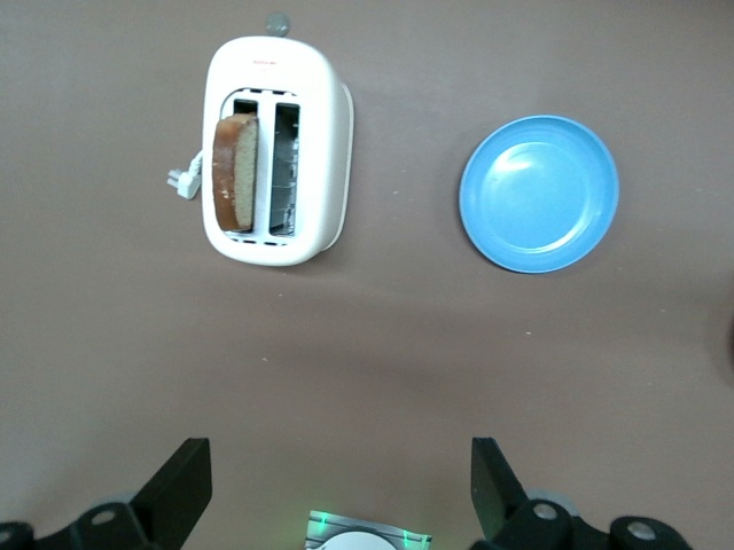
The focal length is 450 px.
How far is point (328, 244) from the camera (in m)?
0.567
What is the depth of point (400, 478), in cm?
67.8
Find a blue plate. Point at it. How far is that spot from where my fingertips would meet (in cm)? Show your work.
Where the fingertips would meet: at (342, 447), depth ≈ 16.4 cm
Blue plate: at (539, 191), depth ≈ 57.6 cm
Forward = object depth − fingertip depth = 57.6 − 16.4 = 41.2 cm
Right of the fingertips ≈ 23.0 cm
Down from the fingertips ≈ -17.7 cm
Total distance = √(forward² + right² + down²) = √(41.2² + 23.0² + (-17.7)²) = 50.4 cm
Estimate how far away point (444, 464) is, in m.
0.669
